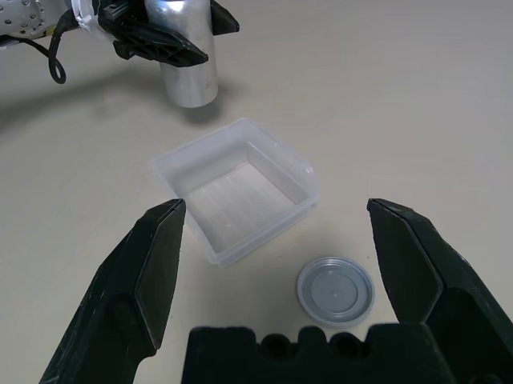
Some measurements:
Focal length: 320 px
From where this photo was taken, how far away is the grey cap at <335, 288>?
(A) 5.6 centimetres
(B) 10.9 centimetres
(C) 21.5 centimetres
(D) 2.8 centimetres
C
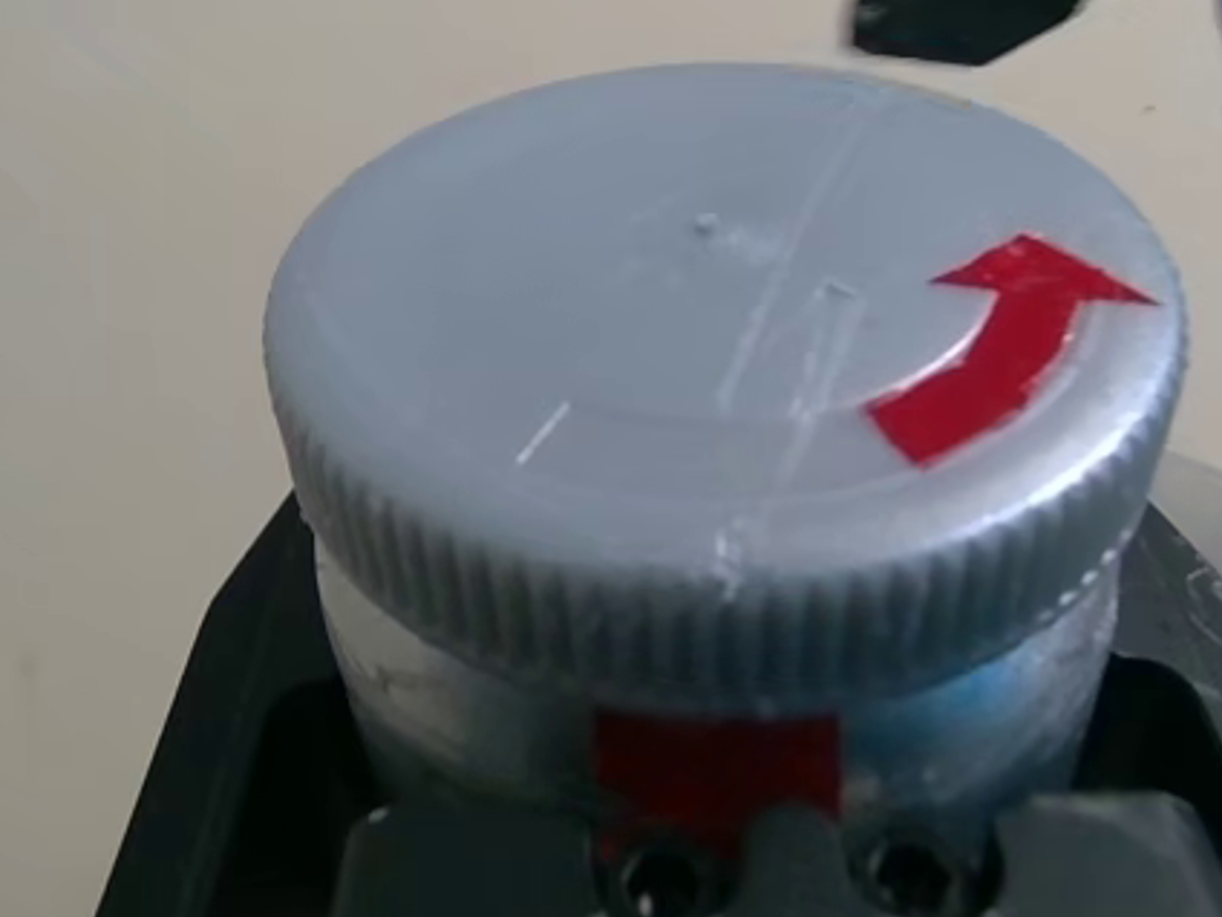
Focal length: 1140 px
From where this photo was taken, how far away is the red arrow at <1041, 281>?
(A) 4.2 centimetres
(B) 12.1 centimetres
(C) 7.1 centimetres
C
